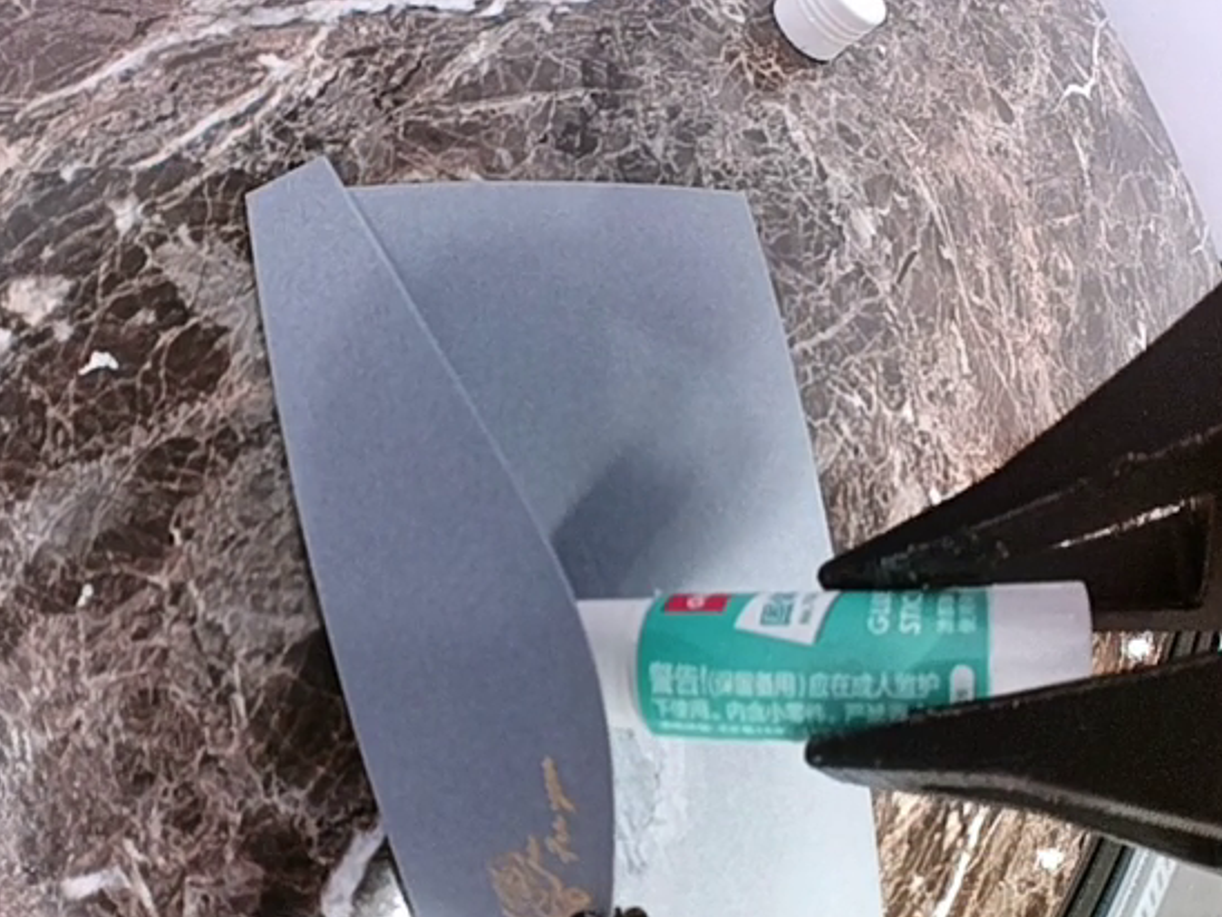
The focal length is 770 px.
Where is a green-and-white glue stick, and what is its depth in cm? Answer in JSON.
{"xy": [797, 663], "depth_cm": 10.1}
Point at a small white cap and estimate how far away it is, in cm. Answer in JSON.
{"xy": [821, 27], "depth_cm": 17.0}
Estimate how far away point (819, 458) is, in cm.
17.1
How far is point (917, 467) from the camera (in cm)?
18.9
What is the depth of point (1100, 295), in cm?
26.7
